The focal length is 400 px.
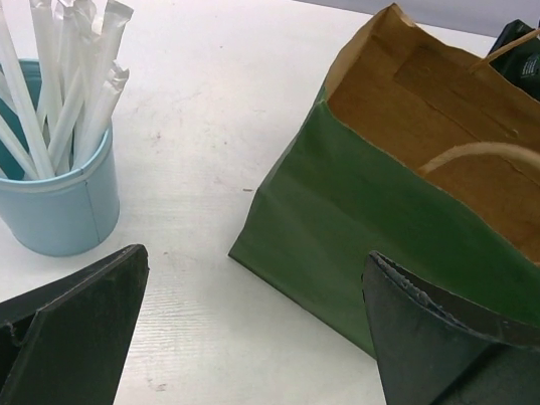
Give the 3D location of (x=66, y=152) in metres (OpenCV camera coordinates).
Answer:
(-0.175, -0.043, 0.337)

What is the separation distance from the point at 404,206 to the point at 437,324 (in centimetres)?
15.7

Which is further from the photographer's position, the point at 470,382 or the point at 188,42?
the point at 188,42

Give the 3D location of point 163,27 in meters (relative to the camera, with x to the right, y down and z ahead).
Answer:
(-0.148, -0.243, 0.550)

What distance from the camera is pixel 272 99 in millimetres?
550

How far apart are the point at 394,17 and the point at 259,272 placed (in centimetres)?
27.0

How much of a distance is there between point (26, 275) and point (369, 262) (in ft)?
1.171

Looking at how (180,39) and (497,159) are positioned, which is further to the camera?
(180,39)

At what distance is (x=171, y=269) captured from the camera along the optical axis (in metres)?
0.412

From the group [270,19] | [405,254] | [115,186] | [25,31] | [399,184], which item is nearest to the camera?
[399,184]

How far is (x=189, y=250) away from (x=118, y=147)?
0.148 meters

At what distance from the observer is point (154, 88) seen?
1.647ft

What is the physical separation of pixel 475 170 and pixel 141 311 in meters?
0.328

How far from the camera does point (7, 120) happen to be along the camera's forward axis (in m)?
0.311

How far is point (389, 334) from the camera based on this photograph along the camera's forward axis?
11.3 cm

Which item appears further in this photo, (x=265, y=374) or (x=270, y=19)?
(x=270, y=19)

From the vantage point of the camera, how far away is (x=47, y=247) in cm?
36.4

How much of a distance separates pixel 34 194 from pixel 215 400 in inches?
9.69

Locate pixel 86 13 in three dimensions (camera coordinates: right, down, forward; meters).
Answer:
(-0.111, -0.114, 0.239)

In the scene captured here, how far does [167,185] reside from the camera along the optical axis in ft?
1.480

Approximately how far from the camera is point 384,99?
1.026ft

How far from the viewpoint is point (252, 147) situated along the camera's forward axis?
0.507m

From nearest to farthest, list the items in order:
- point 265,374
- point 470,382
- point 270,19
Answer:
point 470,382, point 265,374, point 270,19
